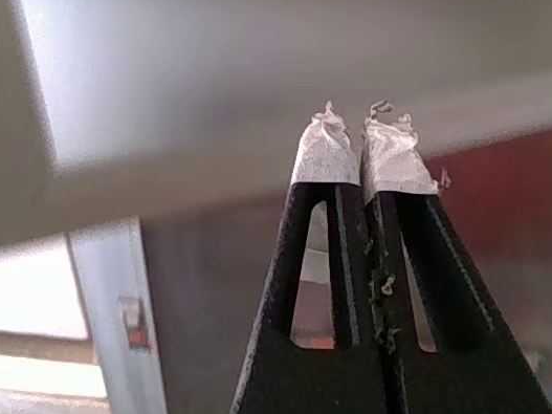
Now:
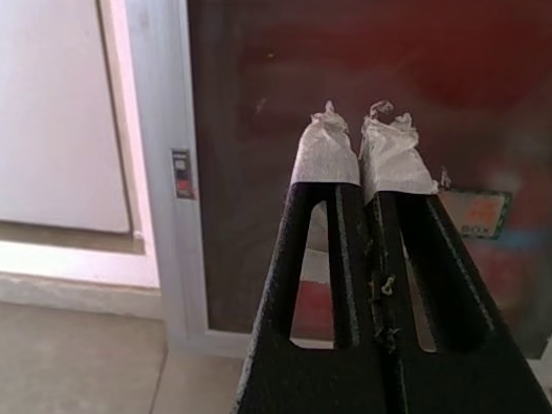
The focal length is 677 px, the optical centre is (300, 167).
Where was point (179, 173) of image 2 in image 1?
[131, 327]
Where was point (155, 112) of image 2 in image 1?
[94, 259]
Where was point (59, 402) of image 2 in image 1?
out of view
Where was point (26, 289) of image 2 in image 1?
out of view
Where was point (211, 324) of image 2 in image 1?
out of view
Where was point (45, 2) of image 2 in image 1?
out of view
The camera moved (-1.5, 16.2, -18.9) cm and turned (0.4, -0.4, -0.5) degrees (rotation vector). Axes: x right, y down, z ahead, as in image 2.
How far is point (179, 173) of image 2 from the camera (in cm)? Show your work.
Match in image 1: (131, 327)
Lens distortion: small
Corrected for the turn = (131, 327) rotated by (-0.4, 0.4, 0.5) degrees = (134, 330)
Parallax in y = 330 − 173 = 157 px
Pixels from centre = 330 − 167 = 163 px
Depth = (focal length × move down − pixels from centre × move ahead) ÷ parallax = (677 × 16.2 − 163 × (-18.9)) ÷ 157 = (10967.4 − (-3080.7)) ÷ 157 = 14048.1 ÷ 157 = 89.5 cm
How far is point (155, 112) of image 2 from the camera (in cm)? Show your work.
Match in image 1: (94, 259)
Lens distortion: small
Corrected for the turn = (94, 259) rotated by (-0.4, 0.4, 0.5) degrees = (98, 262)
Parallax in y = 262 − 112 = 150 px
Pixels from centre = 262 − 167 = 95 px
Depth = (focal length × move down − pixels from centre × move ahead) ÷ parallax = (677 × 16.2 − 95 × (-18.9)) ÷ 150 = (10967.4 − (-1795.5)) ÷ 150 = 12762.9 ÷ 150 = 85.1 cm
